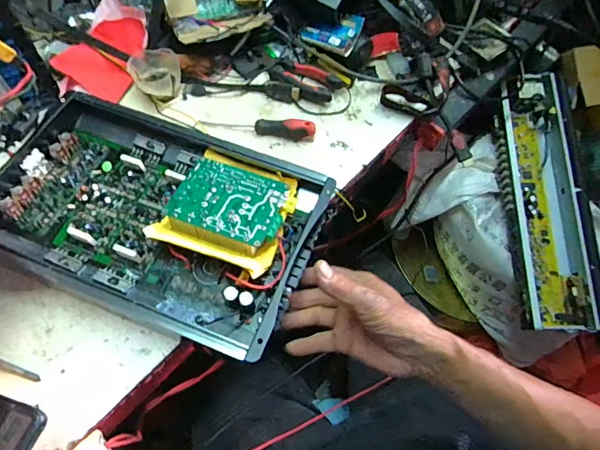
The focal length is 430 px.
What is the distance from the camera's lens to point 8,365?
42.3 cm

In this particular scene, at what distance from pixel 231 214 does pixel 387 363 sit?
218 millimetres

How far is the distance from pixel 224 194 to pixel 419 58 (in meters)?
0.336

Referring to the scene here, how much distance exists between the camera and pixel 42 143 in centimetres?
51.9

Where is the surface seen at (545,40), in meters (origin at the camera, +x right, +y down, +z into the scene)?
(0.404, -0.303, 0.697)

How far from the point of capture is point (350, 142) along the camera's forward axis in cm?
56.2

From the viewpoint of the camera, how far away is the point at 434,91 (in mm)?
576

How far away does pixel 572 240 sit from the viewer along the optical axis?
63.3cm

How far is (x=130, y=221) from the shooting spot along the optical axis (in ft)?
1.599

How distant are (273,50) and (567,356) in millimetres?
757

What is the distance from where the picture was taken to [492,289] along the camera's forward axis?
69.5 centimetres

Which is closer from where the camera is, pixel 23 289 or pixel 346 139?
pixel 23 289

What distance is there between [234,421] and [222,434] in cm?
2.3

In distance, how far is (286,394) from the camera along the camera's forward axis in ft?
2.013

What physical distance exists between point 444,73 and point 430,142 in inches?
3.66

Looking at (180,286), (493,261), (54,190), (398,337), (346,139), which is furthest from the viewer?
(493,261)

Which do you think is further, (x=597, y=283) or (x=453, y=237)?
(x=453, y=237)

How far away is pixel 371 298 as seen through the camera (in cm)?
40.3

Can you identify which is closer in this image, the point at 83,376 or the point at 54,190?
the point at 83,376

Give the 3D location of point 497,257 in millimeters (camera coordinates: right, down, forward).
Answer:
(302, 50, 649)

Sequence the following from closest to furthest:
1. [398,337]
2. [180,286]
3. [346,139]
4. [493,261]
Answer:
[398,337] → [180,286] → [346,139] → [493,261]

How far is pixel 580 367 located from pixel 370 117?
654 mm

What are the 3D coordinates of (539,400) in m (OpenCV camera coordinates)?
(0.232, 0.170, 0.411)
